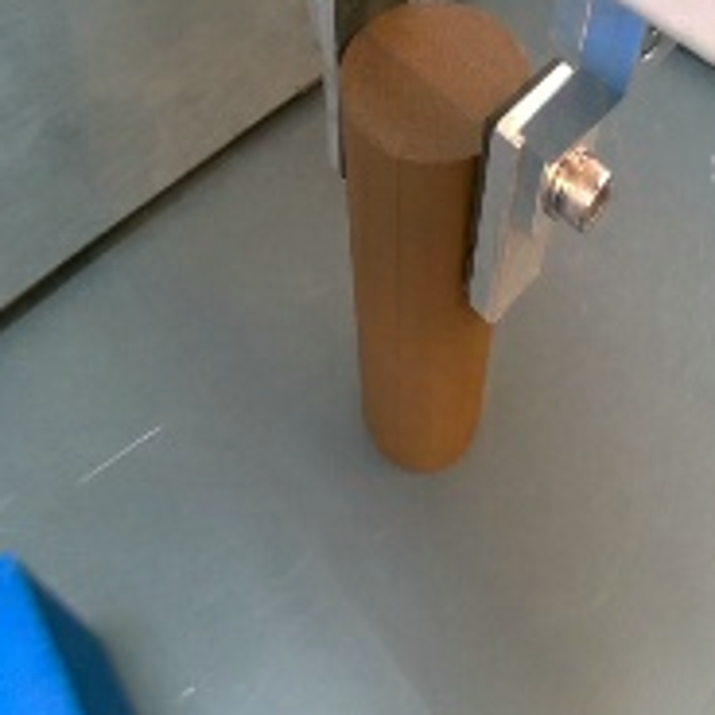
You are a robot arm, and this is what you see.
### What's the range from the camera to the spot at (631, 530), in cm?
18.2

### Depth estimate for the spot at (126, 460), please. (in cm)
20.7

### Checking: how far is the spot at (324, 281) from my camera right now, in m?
0.236

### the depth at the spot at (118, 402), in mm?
218

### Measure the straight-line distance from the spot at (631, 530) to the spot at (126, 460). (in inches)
6.4

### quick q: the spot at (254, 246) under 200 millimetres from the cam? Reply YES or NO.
NO

